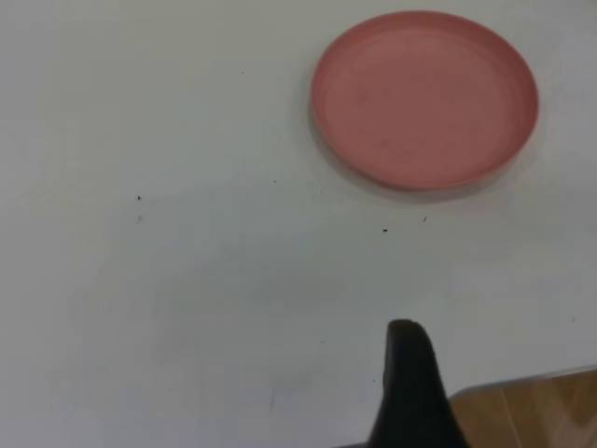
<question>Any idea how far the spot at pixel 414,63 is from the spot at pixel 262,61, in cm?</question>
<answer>15 cm</answer>
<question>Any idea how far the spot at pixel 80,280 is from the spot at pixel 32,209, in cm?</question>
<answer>8 cm</answer>
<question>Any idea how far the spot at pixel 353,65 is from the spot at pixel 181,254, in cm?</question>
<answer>24 cm</answer>
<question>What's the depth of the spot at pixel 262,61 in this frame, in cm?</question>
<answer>56 cm</answer>
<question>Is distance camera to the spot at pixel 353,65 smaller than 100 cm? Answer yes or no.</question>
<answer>Yes</answer>
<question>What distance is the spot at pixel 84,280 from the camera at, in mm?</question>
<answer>460 mm</answer>
